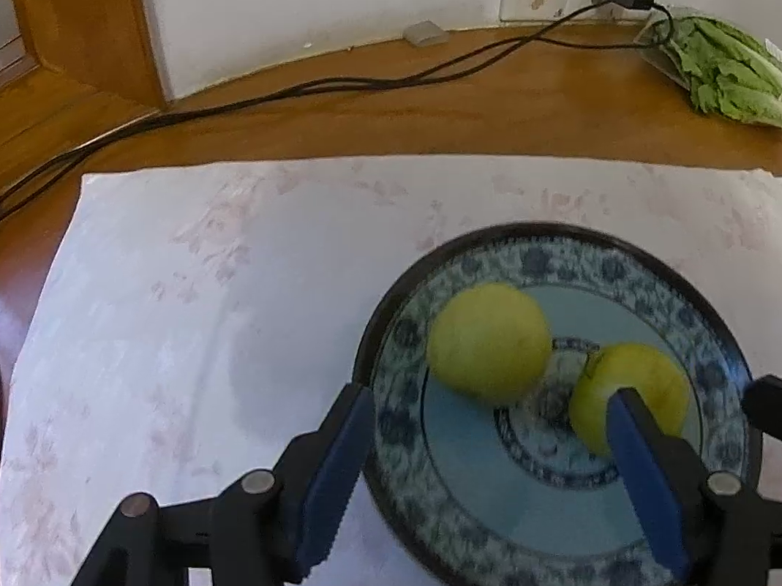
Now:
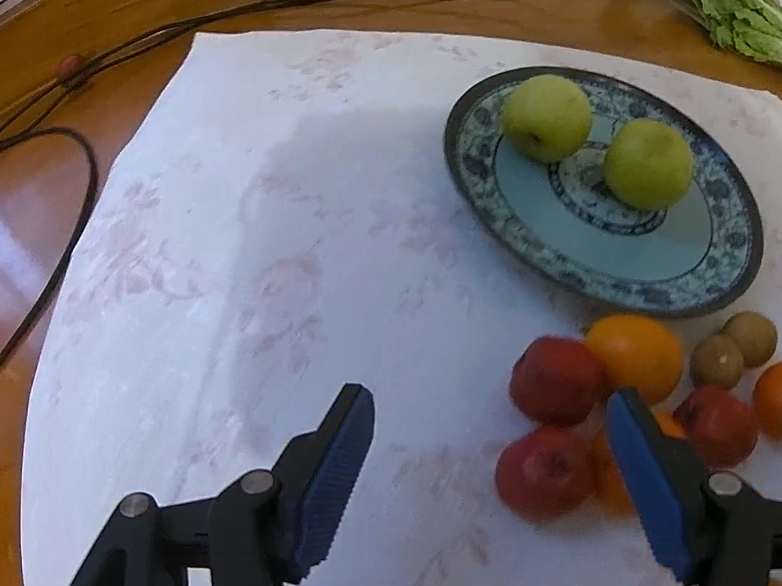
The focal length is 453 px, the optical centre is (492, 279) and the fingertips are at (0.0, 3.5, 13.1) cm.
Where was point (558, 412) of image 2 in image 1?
out of view
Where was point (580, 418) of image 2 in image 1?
out of view
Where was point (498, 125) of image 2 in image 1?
[425, 350]
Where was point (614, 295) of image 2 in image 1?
out of view
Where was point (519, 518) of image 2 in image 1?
out of view
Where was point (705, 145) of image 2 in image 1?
[698, 312]
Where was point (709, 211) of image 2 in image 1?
[700, 412]
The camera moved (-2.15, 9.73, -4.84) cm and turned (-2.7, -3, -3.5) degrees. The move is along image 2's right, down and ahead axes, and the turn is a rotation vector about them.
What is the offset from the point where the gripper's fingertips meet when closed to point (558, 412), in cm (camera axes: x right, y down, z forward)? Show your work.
Match in image 1: out of view, so can't triangulate
Estimated depth ~ 13.9 cm
Right of the camera = (x - centre x) * depth / focal length = (558 - 492) * 13.9 / 453 = 2.0 cm
Down from the camera = (y - centre y) * depth / focal length = (412 - 279) * 13.9 / 453 = 4.1 cm
From the fingertips = (right, down, depth) - fingertips = (2.0, 4.1, 13.9) - (0.0, 3.5, 13.1) = (2.0, 0.6, 0.8) cm
Is that point where the fingertips would close? maybe
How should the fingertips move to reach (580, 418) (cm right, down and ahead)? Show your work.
Match in image 1: out of view, so can't triangulate
Estimated depth ~ 14.2 cm
Right of the camera ~ 2.9 cm
Down from the camera ~ 4.6 cm
From the fingertips = (right, down, depth) - fingertips = (2.9, 4.6, 14.2) - (0.0, 3.5, 13.1) = (2.9, 1.1, 1.1) cm
Is that point where the fingertips would close? maybe
